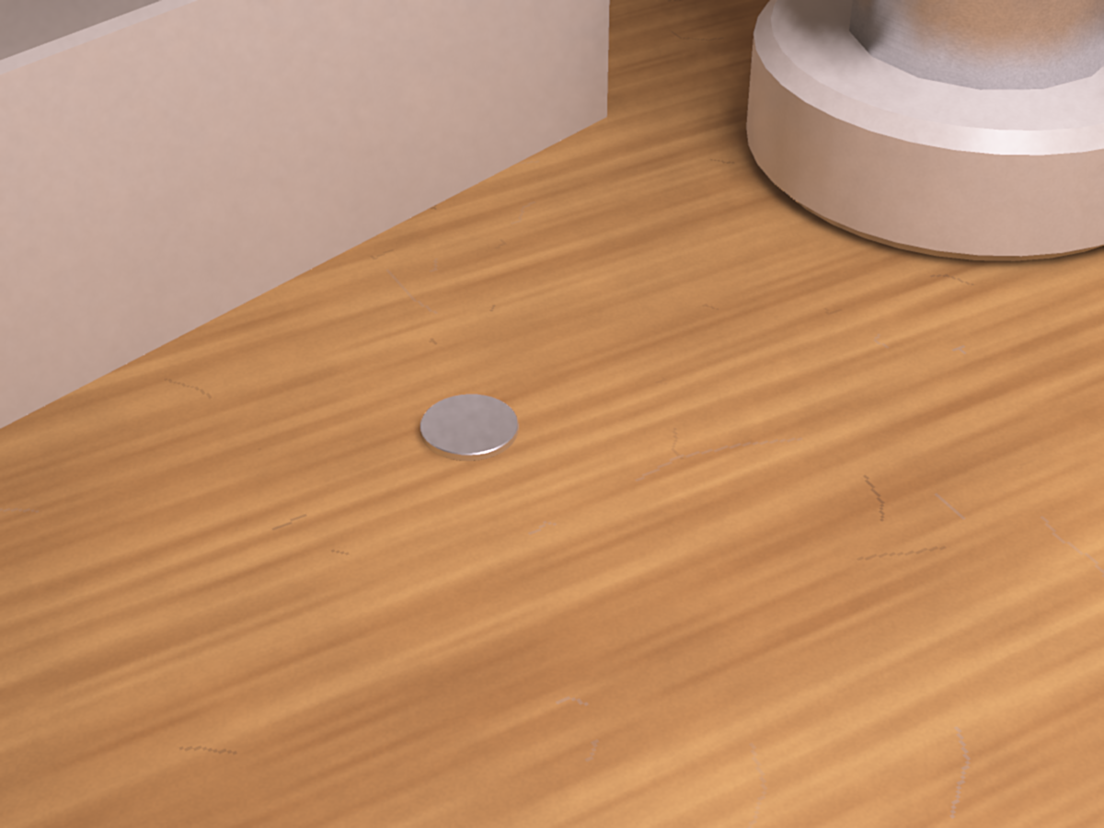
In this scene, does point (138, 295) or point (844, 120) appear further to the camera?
point (844, 120)

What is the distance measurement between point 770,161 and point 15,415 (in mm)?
193

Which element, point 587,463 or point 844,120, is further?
point 844,120

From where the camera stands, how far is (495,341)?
14.91 inches

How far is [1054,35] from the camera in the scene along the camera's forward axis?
0.391 metres

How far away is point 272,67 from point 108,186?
4.6cm

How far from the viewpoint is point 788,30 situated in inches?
16.70

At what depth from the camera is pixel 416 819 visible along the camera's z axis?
274mm

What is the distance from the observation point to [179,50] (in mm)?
346

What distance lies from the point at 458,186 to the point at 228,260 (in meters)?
0.072

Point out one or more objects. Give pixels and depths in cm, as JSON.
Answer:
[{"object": "coin", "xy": [469, 427], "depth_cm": 35.1}]

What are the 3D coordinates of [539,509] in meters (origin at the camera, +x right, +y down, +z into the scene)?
(-0.002, 0.019, 0.334)

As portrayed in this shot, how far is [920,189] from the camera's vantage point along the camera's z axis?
39.3 centimetres

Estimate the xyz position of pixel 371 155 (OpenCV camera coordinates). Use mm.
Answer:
(-43, -61, 401)

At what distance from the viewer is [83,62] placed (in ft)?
1.084

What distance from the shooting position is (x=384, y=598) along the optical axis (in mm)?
314

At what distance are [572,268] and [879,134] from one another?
0.078 meters

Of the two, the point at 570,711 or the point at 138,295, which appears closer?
the point at 570,711
